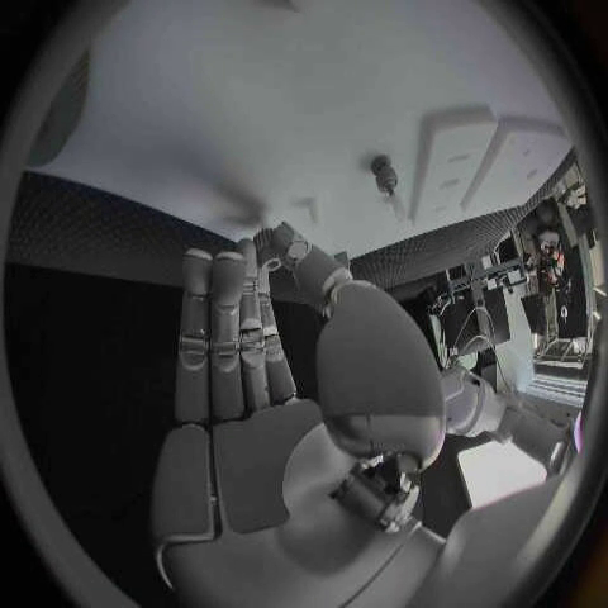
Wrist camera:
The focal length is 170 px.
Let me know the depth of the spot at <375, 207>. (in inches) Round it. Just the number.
5
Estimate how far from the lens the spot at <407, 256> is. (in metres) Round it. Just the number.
0.29
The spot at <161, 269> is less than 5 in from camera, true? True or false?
false
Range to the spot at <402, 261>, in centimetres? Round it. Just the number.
31
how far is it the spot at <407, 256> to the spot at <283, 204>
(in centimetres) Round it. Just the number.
28
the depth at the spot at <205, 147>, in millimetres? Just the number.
63
